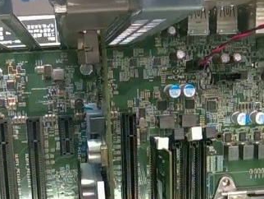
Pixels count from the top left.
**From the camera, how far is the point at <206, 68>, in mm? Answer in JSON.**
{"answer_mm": 224}

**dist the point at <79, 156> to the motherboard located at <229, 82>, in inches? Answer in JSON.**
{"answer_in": 4.4}

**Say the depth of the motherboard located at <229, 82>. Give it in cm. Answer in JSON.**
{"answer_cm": 22.9}

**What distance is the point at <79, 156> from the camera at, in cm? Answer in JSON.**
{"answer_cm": 21.2}

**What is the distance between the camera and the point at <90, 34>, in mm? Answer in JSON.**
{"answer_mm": 139}

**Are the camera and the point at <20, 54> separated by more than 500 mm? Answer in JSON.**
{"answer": false}

